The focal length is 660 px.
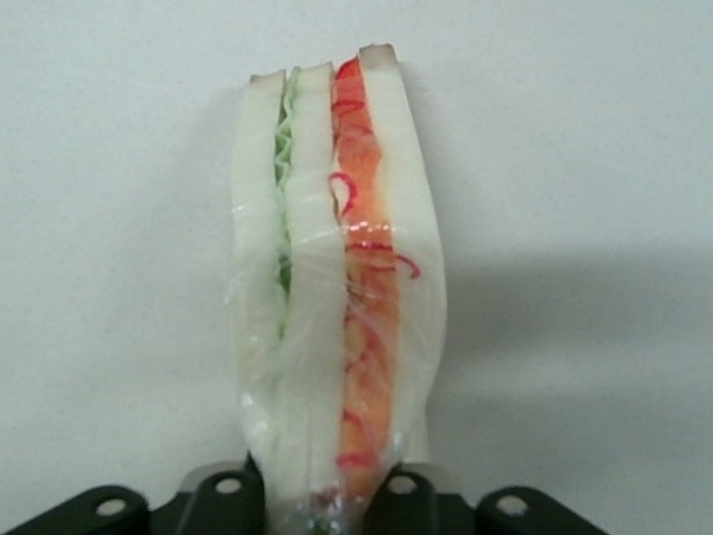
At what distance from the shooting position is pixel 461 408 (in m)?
0.232

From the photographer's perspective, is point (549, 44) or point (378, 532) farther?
point (549, 44)

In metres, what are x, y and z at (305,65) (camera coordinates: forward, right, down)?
(0.215, -0.017, -0.067)

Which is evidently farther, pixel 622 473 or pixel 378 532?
pixel 622 473

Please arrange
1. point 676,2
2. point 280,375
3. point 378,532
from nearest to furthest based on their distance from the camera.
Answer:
point 378,532, point 280,375, point 676,2

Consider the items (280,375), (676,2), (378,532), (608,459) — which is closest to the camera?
(378,532)

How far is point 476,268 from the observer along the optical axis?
225 mm

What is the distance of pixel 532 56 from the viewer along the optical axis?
214 millimetres

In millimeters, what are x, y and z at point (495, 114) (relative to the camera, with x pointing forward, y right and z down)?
(217, 47, -52)

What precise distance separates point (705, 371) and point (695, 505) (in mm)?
50

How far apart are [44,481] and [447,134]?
0.600 feet

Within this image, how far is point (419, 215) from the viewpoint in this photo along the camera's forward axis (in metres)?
0.138

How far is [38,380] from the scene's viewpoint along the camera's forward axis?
0.231 meters

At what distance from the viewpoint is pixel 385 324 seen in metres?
0.131

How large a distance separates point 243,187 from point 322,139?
0.021 metres

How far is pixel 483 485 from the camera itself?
0.775ft

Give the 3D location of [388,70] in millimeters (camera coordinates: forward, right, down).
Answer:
(167, 8, -51)

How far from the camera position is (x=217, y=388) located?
0.231 m

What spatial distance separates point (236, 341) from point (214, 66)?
0.116 meters

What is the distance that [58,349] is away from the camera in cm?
22.9

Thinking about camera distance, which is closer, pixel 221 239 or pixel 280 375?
pixel 280 375

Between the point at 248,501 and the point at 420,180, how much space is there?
7.3 centimetres

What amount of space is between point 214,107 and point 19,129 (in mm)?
64
